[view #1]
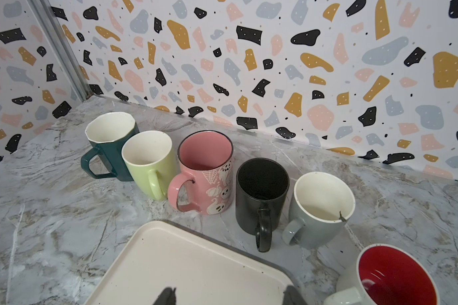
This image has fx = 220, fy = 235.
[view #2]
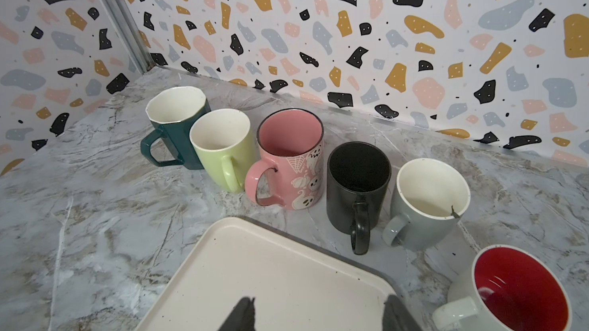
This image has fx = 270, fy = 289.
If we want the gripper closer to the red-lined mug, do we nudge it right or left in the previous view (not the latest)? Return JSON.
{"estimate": "right"}
